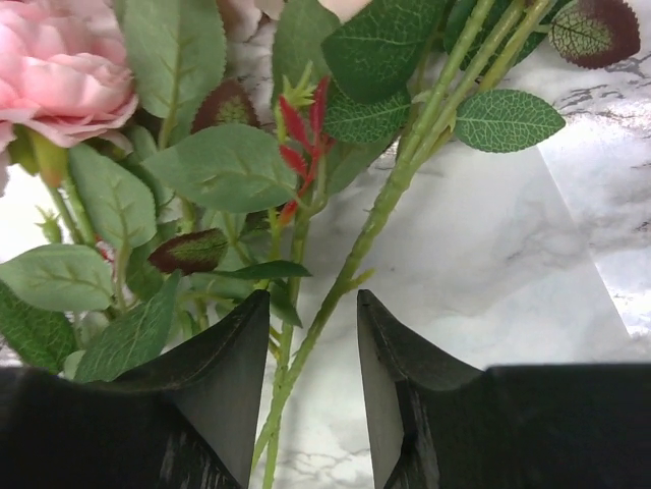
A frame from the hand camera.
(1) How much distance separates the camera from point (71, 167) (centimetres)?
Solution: ~14.4 cm
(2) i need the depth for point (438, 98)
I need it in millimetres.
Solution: ~116 mm
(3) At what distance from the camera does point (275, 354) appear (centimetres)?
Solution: ~17.1 cm
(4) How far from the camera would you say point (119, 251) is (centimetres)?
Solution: ~15.6 cm
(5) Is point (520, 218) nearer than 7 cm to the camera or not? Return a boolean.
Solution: False
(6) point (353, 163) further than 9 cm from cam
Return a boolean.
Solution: True
